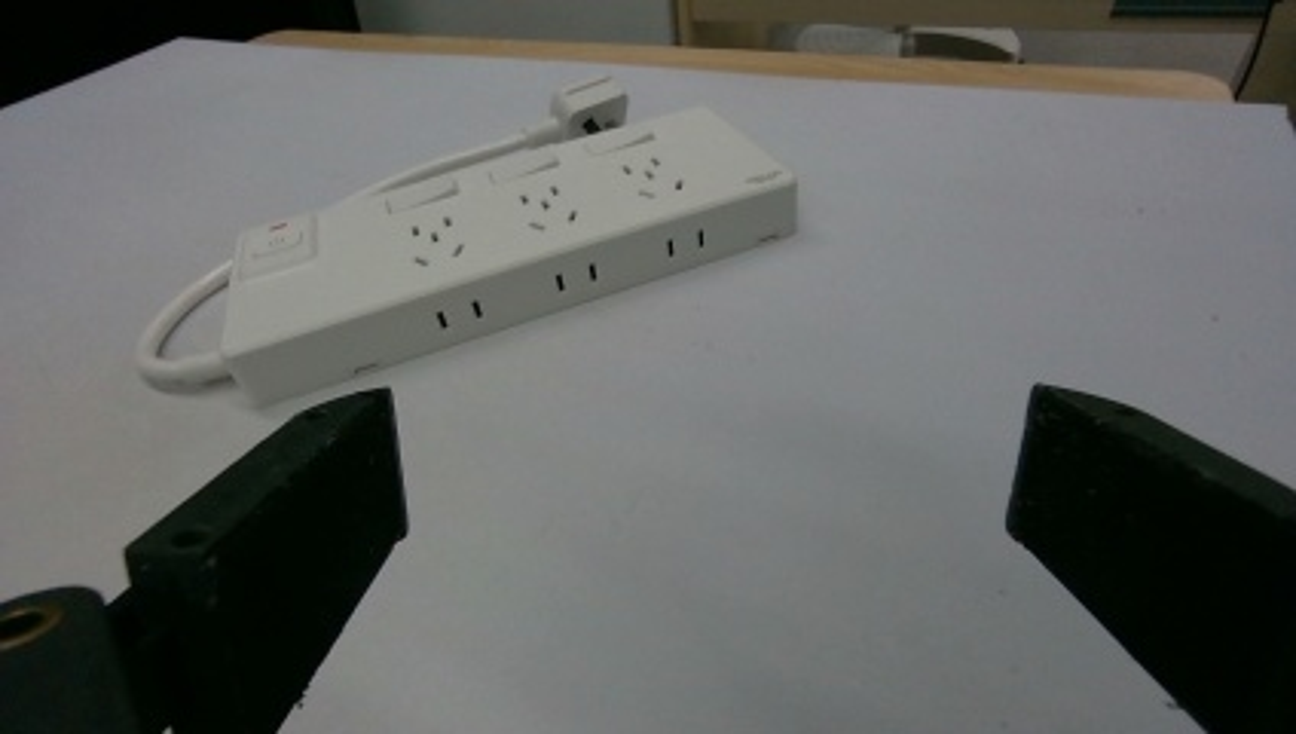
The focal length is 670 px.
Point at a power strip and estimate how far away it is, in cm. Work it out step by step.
Position in the image: (380, 279)
Edges: (225, 326), (775, 161)
Apparent size = √((775 − 225)² + (326 − 161)²) = 574 px
Physical size ≈ 21.0 cm
Distance = focal length × physical size / apparent size = 670 × 21.0 / 574 = 24.5 cm
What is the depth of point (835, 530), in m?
0.170
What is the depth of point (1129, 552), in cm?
7.6
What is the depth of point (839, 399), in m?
0.202
